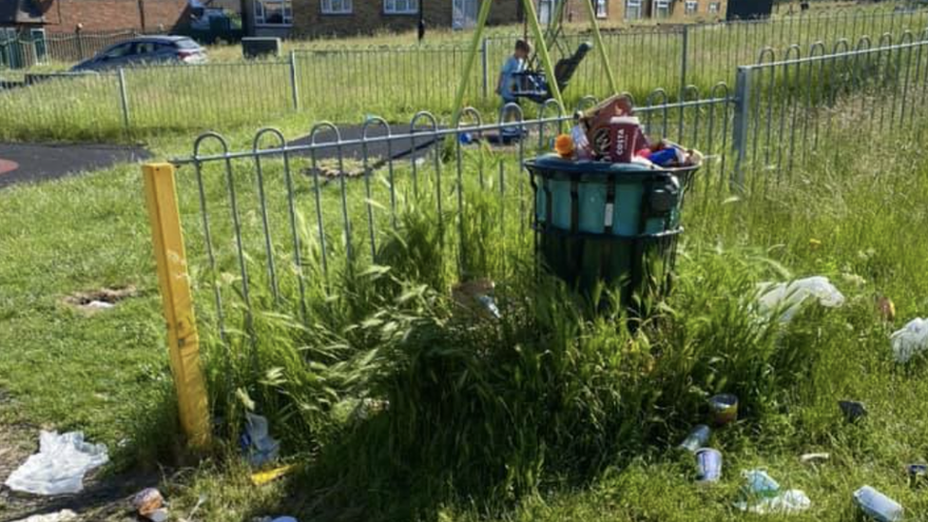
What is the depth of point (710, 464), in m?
2.93
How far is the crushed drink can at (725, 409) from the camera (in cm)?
312.9
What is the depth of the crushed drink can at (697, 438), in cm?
306.2
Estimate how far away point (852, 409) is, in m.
3.18
